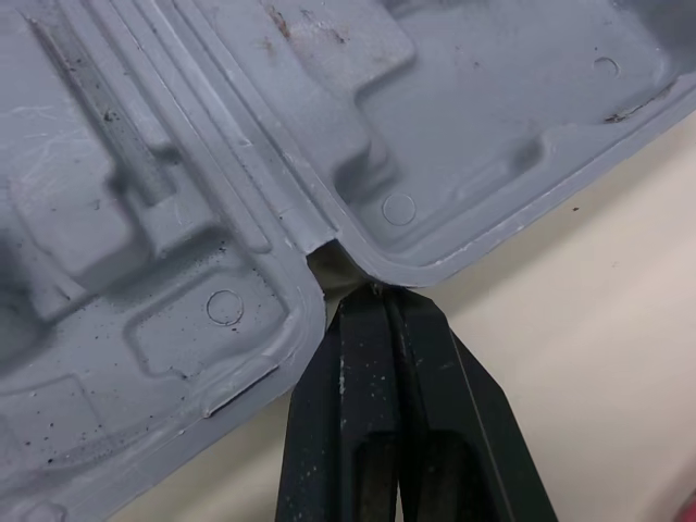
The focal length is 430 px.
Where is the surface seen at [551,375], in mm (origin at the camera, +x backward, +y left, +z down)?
(-104, -50, 27)

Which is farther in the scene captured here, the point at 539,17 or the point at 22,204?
the point at 539,17

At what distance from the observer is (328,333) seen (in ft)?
0.243

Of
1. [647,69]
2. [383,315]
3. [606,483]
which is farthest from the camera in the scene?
[647,69]

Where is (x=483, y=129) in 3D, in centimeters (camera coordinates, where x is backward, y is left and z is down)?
(-11.3, -3.6, -3.6)

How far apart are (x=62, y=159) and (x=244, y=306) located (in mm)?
49

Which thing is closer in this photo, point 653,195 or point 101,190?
point 101,190

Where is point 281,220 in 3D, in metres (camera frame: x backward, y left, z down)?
(-0.087, 0.014, -0.009)

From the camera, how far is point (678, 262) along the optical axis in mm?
112

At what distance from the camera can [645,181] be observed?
0.111 m

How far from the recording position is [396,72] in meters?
0.109

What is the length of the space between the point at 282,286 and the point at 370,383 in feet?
0.107

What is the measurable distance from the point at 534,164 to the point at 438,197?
24 millimetres

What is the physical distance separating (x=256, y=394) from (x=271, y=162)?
4.7 centimetres

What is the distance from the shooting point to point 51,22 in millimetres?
95

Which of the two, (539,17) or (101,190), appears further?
(539,17)

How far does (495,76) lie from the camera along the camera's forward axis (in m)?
0.118

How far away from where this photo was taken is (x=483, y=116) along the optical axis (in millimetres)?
114

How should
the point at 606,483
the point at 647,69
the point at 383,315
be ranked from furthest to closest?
the point at 647,69
the point at 606,483
the point at 383,315

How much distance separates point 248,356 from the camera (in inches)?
3.51

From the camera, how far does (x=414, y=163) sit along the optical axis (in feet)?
0.355

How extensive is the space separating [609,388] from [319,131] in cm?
9.4

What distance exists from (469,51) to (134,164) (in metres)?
0.093
